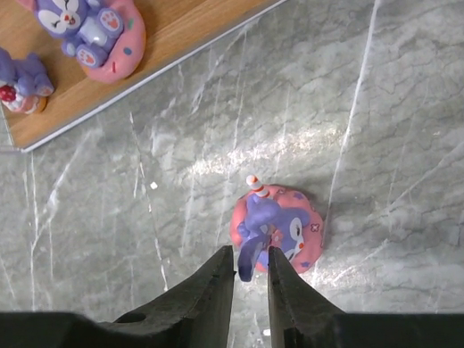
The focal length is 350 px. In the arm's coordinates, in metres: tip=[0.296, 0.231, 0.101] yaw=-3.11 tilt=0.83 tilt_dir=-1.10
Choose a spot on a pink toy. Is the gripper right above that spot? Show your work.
Pink toy: pixel (276, 216)
Where the gripper would land: (250, 255)
Error right in the image ≈ -0.002 m
Error up in the image ≈ 0.013 m
Image right, in the arm's axes = (cos(yaw), sin(yaw)) = (cos(-3.11), sin(-3.11)) = (-1.000, -0.032)
Image up, in the arm's axes = (-sin(yaw), cos(yaw)) = (0.032, -1.000)
Move = error right × image right + error up × image up = -0.002 × (-1.000, -0.032) + 0.013 × (0.032, -1.000) = (0.002, -0.013) m
New position = tip + move = (0.296, 0.231) + (0.002, -0.013) = (0.298, 0.218) m
Length of the move = √(0.002² + (-0.013)²) = 0.013 m
Lined up (within 0.02 m)? 0.013 < 0.02, so yes
